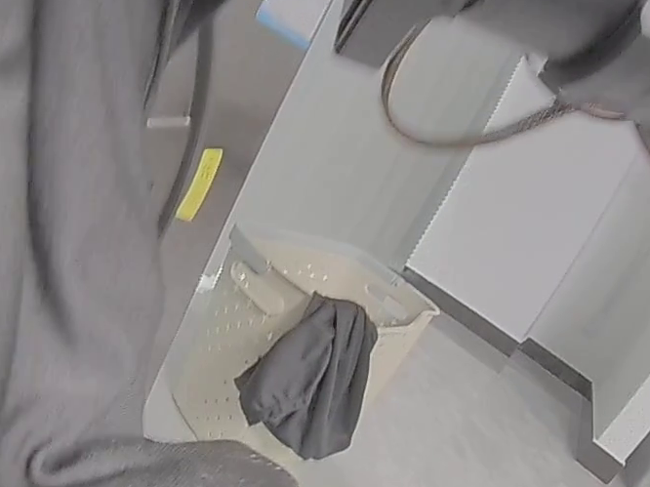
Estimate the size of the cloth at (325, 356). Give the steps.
Actual span ≈ 22.0 cm
Edges: (276, 437), (357, 306)
Apparent span = √((357 - 276)² + (437 - 306)²) = 154 px
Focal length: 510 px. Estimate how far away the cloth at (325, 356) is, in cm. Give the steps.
Depth = focal length · actual span / apparent span = 510 · 22.0 / 154 = 72.9 cm
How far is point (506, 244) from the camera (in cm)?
228.8
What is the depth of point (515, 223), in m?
2.254
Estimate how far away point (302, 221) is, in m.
1.661
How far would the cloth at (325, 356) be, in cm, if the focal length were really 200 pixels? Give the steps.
Depth = focal length · actual span / apparent span = 200 · 22.0 / 154 = 28.6 cm
